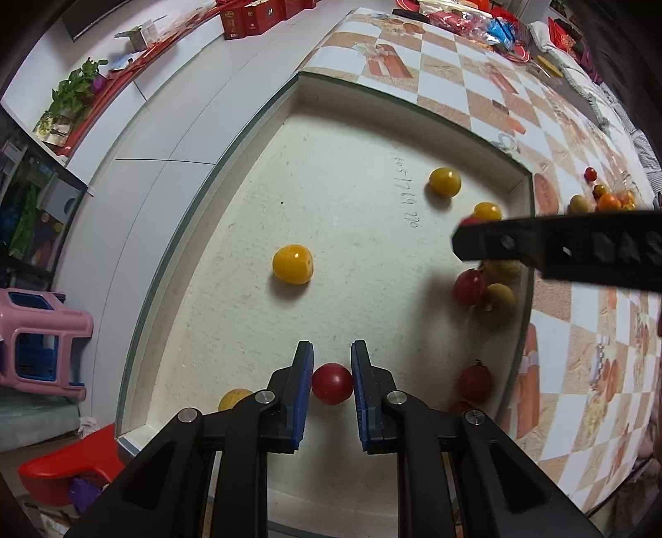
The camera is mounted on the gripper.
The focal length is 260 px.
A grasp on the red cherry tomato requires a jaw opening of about 2.1 cm.
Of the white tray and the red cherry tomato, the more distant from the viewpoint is the white tray.
